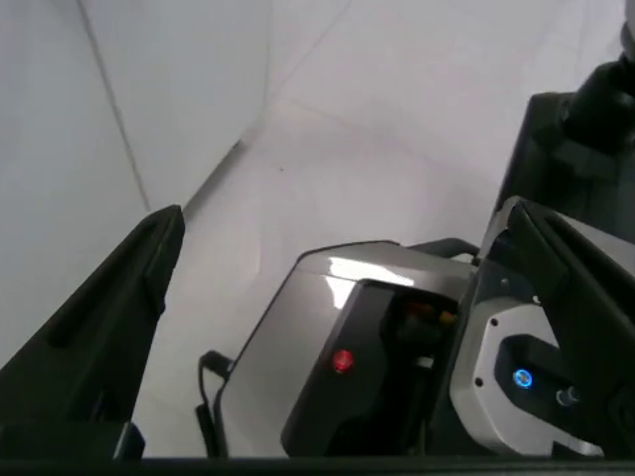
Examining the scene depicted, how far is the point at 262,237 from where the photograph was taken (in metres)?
0.918

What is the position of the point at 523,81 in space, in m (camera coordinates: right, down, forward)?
(0.608, -0.463, 1.256)

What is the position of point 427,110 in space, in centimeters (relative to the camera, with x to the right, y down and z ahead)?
(29.9, -34.4, 115.3)

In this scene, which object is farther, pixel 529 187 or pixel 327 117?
pixel 327 117

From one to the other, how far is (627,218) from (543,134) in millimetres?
129

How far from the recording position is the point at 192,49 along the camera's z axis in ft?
2.040

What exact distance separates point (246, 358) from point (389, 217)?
0.533 meters

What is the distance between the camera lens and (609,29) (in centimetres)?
144.6

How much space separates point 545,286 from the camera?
105 mm

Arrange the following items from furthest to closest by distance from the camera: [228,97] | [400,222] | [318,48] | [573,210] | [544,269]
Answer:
1. [318,48]
2. [400,222]
3. [228,97]
4. [573,210]
5. [544,269]

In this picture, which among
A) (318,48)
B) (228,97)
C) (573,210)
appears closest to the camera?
(573,210)

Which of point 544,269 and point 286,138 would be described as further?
point 286,138

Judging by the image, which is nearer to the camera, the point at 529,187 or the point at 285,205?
the point at 529,187

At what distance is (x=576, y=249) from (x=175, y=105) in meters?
0.632

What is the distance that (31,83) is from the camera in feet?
1.316

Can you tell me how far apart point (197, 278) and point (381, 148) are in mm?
544

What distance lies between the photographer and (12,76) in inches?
14.98

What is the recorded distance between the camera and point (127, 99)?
0.535m

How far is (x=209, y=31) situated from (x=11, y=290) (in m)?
0.443

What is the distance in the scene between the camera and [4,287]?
465 mm

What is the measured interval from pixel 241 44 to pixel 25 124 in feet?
1.429

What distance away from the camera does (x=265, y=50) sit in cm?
84.0

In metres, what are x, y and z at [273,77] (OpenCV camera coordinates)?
(-0.116, -0.432, 1.154)
